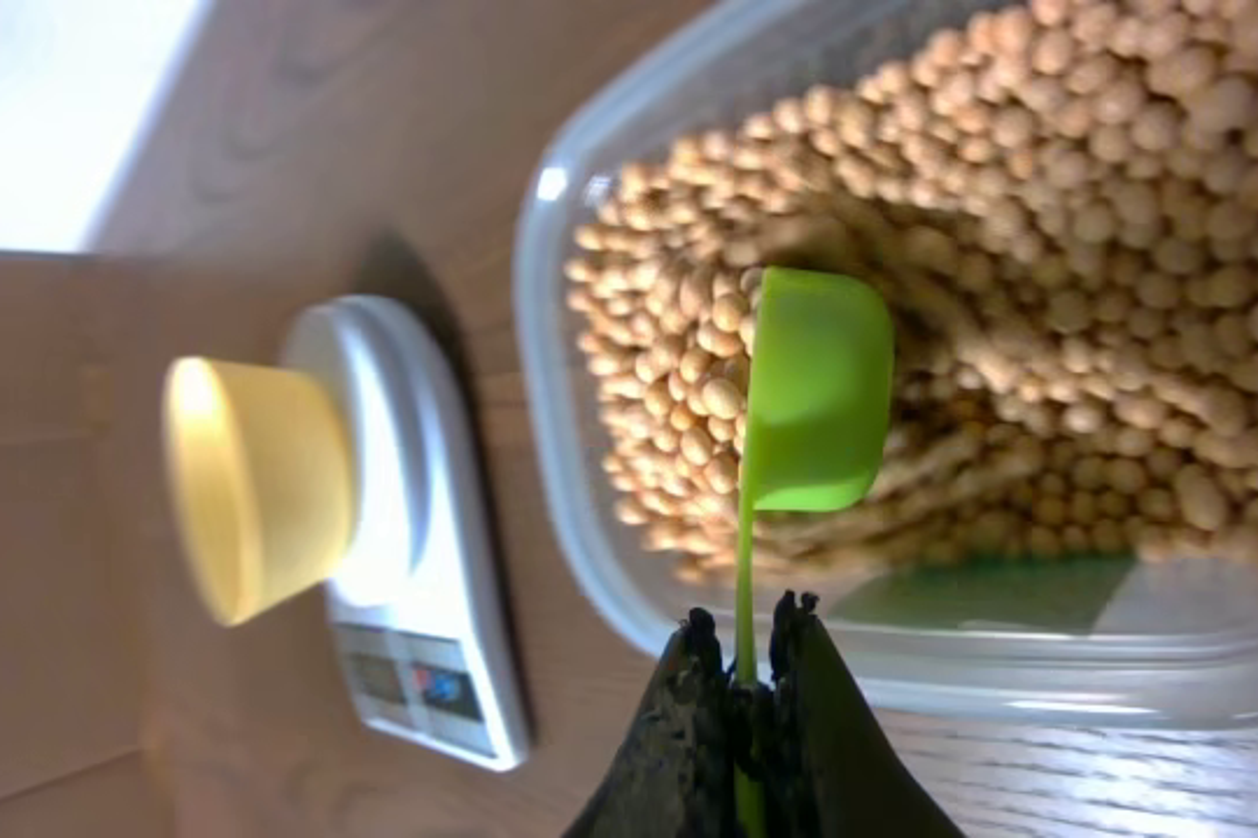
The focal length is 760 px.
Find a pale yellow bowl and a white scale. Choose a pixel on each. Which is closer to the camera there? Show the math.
Pale yellow bowl: pixel (255, 429), depth ≈ 29.7 cm
White scale: pixel (411, 592), depth ≈ 34.3 cm
Comparison: 29.7 < 34.3
Closer to the camera: pale yellow bowl
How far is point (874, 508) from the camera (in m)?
0.15
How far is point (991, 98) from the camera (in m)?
0.12
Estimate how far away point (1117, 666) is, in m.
0.10
